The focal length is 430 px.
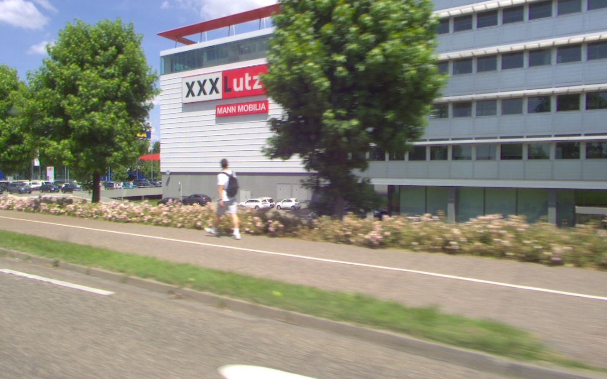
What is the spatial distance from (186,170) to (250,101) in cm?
1761

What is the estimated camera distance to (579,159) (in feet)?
105

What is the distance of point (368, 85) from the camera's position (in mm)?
8748

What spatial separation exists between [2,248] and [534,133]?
3463 cm

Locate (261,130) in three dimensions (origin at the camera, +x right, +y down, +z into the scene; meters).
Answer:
(-6.70, -8.82, 65.78)

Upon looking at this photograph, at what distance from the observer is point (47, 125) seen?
15.9 meters

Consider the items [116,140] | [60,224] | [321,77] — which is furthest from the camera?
[116,140]

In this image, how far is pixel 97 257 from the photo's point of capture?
7.12m

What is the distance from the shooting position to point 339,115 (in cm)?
901

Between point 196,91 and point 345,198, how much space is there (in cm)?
6568

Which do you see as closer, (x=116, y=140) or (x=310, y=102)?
(x=310, y=102)

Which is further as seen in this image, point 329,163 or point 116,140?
point 116,140

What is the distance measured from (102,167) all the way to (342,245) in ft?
40.8

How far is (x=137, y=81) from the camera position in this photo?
54.0ft

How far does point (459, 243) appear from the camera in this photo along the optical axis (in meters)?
7.67

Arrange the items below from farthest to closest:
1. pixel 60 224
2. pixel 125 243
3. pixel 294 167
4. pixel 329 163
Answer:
pixel 294 167 > pixel 60 224 > pixel 329 163 > pixel 125 243

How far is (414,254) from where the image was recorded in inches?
308

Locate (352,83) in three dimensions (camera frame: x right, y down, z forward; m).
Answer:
(1.01, -2.10, 8.74)

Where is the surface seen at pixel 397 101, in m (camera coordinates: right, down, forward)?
(2.03, -1.85, 9.32)

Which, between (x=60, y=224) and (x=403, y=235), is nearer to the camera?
(x=403, y=235)

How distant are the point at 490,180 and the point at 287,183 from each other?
33928 millimetres

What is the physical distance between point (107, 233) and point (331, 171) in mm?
5784

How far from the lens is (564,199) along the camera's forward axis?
34113 millimetres
